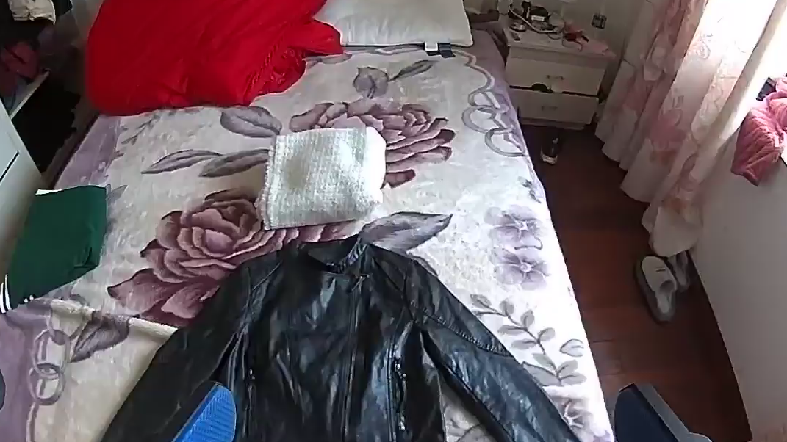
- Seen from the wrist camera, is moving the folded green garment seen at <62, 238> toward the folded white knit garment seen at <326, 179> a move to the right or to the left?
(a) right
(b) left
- a
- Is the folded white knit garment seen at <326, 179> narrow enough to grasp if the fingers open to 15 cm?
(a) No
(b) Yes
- a
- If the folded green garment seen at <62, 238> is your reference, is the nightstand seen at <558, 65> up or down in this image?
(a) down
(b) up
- b
